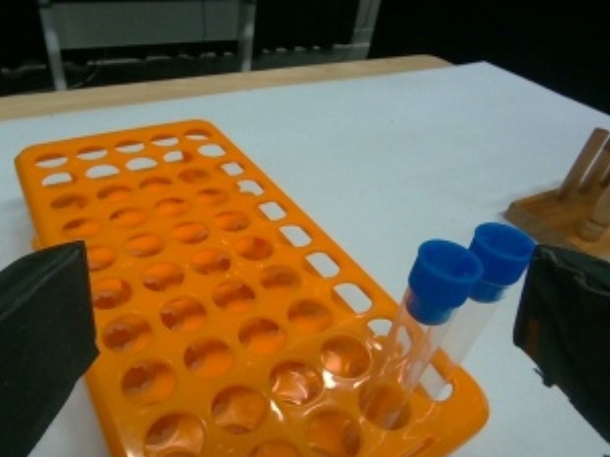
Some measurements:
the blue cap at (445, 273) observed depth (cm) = 11
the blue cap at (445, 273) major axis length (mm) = 23
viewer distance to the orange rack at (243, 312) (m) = 0.18
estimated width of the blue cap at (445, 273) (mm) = 14
